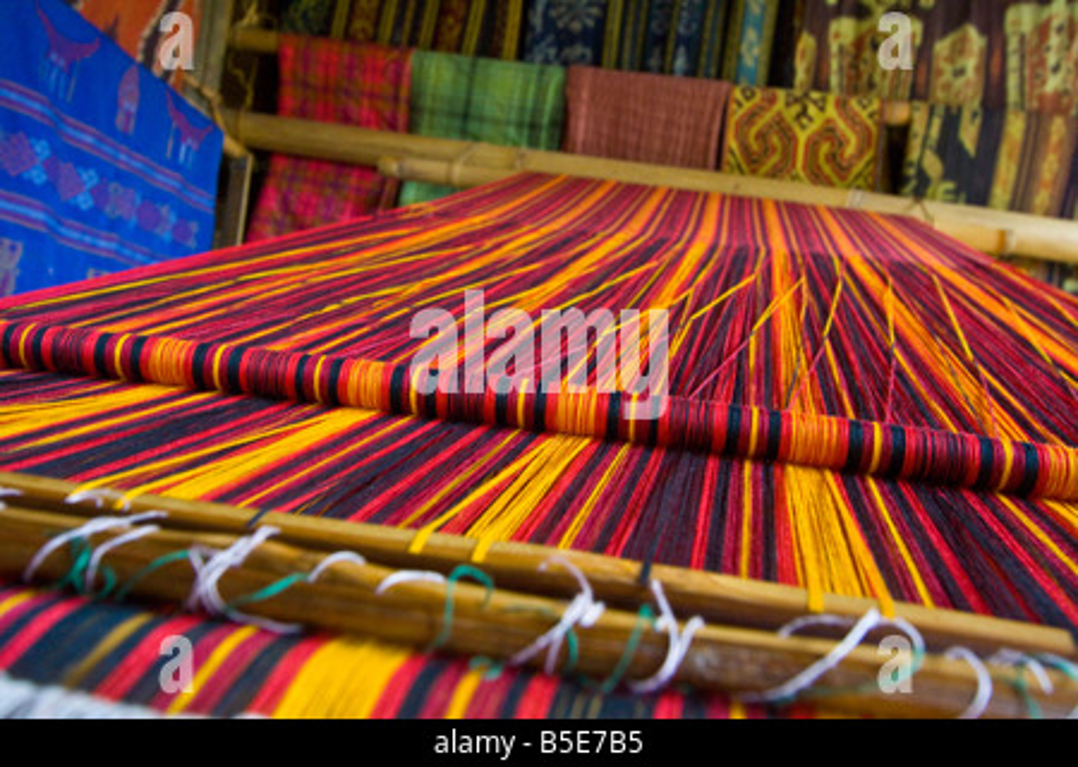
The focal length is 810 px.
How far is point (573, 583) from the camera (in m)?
0.402
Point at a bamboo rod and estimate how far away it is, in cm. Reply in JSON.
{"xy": [271, 46], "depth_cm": 141.1}
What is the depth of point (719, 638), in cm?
38.8
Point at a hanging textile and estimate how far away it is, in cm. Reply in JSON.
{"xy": [331, 101], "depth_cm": 140.2}
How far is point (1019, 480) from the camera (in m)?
0.526
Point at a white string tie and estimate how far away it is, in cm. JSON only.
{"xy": [85, 535], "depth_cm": 41.0}
